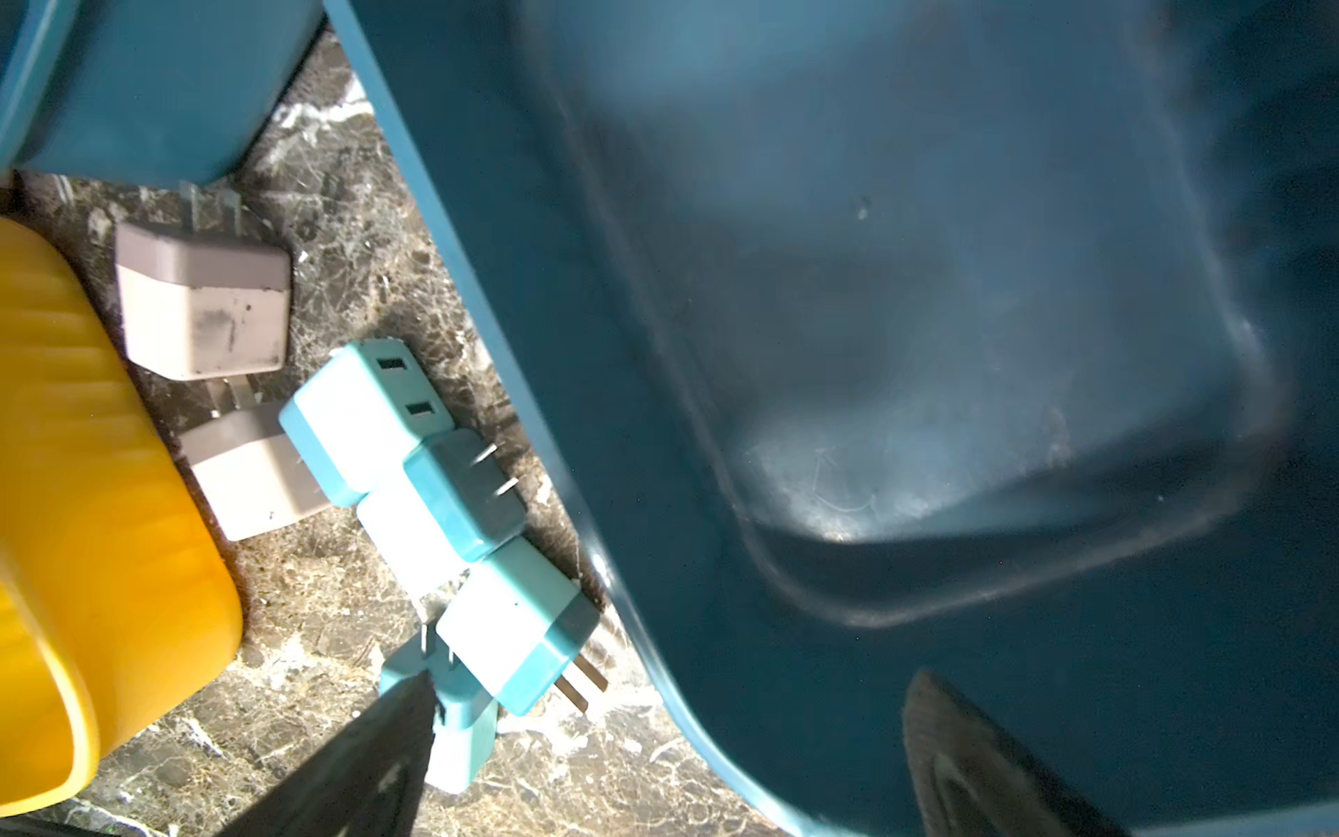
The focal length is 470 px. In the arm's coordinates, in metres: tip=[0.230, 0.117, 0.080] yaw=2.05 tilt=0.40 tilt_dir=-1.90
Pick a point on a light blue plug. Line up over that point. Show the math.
Light blue plug: pixel (365, 411)
Going straight down, the gripper lands at: (671, 680)
Offset right in the image ≈ -0.119 m
Offset up in the image ≈ 0.042 m
Image right, in the arm's axes = (cos(yaw), sin(yaw)) = (cos(2.05), sin(2.05)) = (-0.461, 0.887)
Image up, in the arm's axes = (-sin(yaw), cos(yaw)) = (-0.887, -0.461)
Move = offset right × image right + offset up × image up = -0.119 × (-0.461, 0.887) + 0.042 × (-0.887, -0.461) = (0.018, -0.125) m
New position = tip + move = (0.230, 0.117) + (0.018, -0.125) = (0.248, -0.008) m
Distance to move = √(0.018² + (-0.125)²) = 0.126 m
Already lined up (within 0.02 m)? 0.126 ≥ 0.02, so no
